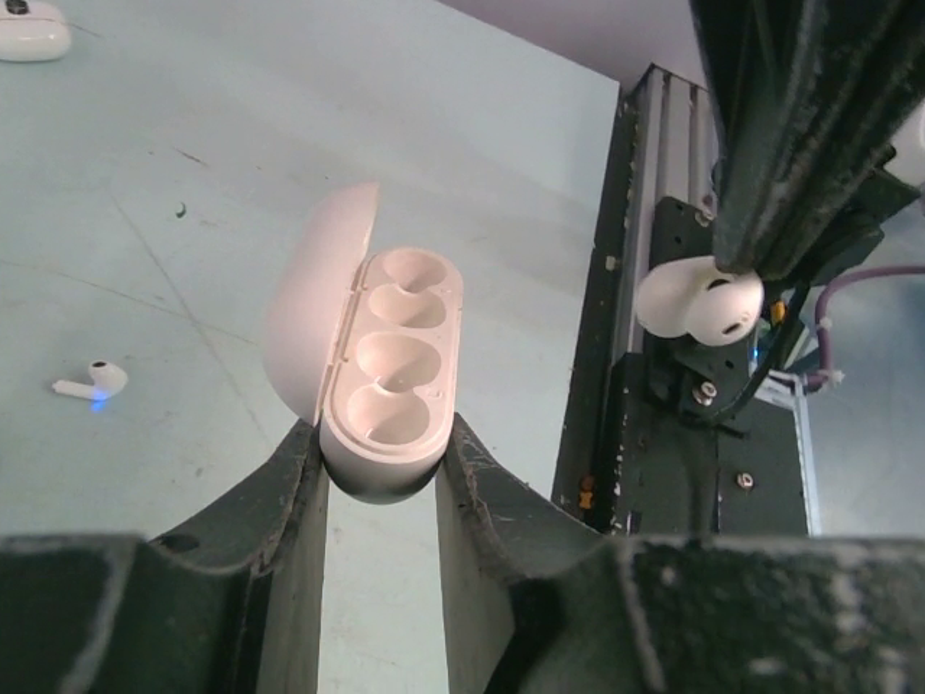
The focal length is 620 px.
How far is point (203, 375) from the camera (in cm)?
31.0
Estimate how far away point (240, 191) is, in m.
0.384
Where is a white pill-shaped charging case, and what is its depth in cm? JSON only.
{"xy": [362, 326], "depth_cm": 12.8}
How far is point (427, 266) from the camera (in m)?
0.149
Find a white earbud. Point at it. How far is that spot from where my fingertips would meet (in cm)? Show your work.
Where the fingertips would meet: at (388, 422), depth ≈ 14.9 cm
White earbud: at (698, 302), depth ≈ 13.1 cm
Forward = object depth − fingertip depth = 13.1 − 14.9 = -1.8 cm
Right of the fingertips ≈ 6.6 cm
Down from the fingertips ≈ -2.7 cm
Total distance = √(forward² + right² + down²) = √((-1.8)² + 6.6² + (-2.7)²) = 7.4 cm
